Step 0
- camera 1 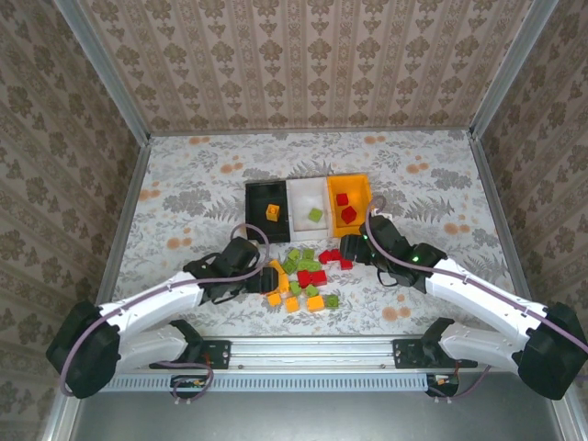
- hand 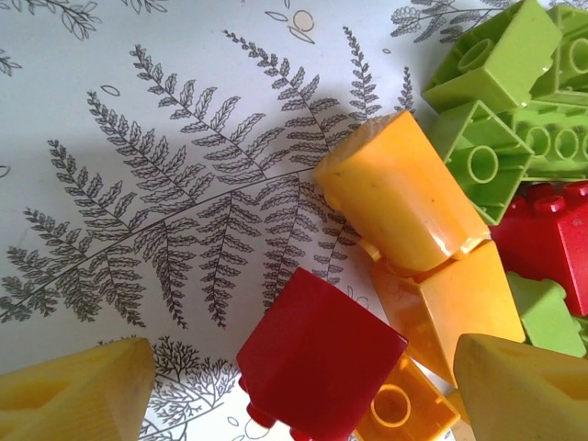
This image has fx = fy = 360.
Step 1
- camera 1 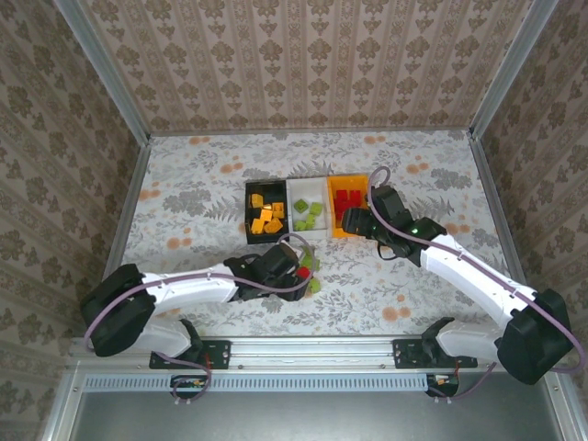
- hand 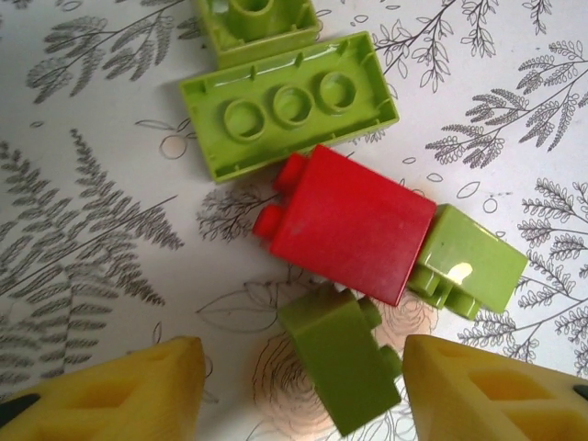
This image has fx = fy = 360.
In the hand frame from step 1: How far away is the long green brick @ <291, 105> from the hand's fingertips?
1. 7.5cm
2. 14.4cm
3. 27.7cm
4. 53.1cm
1
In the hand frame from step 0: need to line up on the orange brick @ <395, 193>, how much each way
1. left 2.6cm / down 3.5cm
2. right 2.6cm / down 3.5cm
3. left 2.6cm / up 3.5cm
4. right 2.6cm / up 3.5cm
4
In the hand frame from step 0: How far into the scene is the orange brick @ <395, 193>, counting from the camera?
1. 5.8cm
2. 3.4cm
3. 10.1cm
3
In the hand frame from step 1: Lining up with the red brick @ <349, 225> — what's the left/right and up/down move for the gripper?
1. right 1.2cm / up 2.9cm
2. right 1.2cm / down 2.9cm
1
